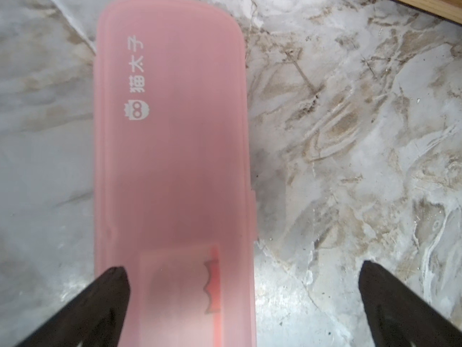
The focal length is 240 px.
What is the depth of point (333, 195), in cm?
16.3
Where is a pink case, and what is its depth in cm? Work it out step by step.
Location: (175, 198)
Edge pixels: (95, 171), (249, 170)
Span in the image = √((249 - 95)² + (171 - 170)²) = 154 px
True span ≈ 7.3 cm
Depth = focal length × true span / span in the image = 240 × 7.3 / 154 = 11.4 cm
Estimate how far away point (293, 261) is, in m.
0.15
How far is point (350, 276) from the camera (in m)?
0.16
